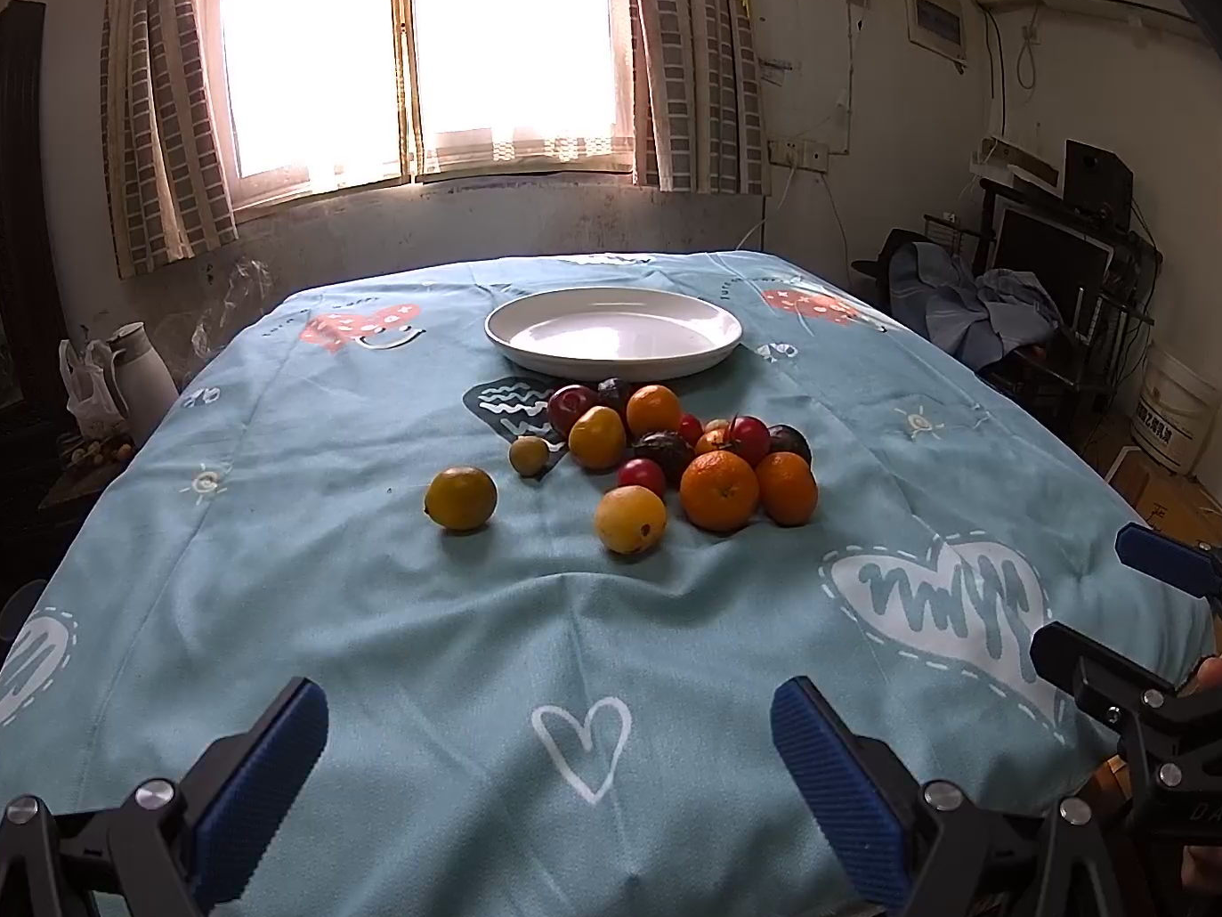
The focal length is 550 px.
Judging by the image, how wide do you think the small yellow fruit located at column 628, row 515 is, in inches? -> Roughly 1.5 inches.
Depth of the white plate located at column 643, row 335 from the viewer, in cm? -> Roughly 54.0 centimetres.
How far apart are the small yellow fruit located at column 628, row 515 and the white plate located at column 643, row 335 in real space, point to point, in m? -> Roughly 0.324 metres.
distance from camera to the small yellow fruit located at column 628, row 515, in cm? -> Roughly 28.5 centimetres.
